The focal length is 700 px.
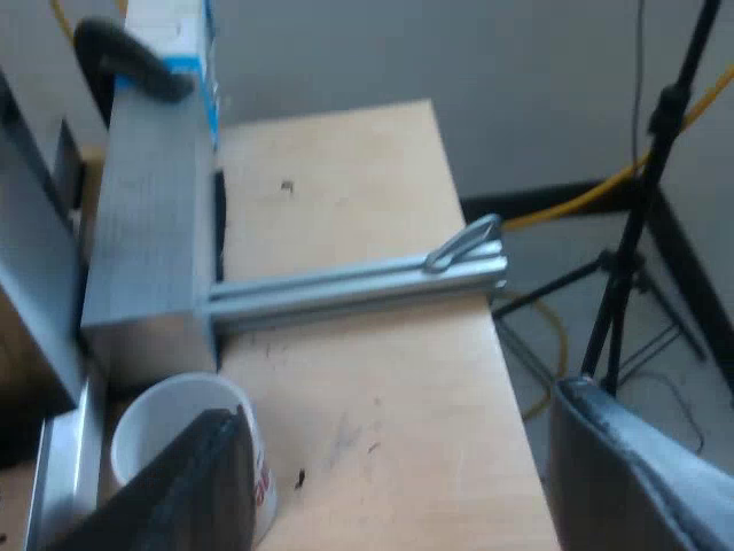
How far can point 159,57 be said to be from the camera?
0.65 meters

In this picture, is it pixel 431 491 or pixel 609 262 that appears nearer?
pixel 431 491

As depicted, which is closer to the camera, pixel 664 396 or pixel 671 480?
pixel 671 480

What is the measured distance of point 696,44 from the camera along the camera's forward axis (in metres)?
0.75

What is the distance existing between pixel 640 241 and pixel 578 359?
39.8 centimetres

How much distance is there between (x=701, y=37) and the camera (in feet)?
2.43

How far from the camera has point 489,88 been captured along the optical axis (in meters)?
1.40

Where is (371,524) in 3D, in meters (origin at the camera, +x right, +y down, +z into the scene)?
(-0.004, 0.156, 0.465)

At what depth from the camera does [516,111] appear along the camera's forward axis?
1.45 meters

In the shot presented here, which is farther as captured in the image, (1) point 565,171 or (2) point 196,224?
(1) point 565,171

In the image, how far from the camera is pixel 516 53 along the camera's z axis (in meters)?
1.35

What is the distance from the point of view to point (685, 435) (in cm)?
136.9

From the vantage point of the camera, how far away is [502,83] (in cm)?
139.5

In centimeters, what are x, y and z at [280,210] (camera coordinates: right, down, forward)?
(-9.1, -7.3, 65.7)

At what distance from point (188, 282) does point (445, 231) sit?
0.24m

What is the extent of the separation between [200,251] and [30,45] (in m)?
0.84

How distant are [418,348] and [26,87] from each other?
3.251 feet
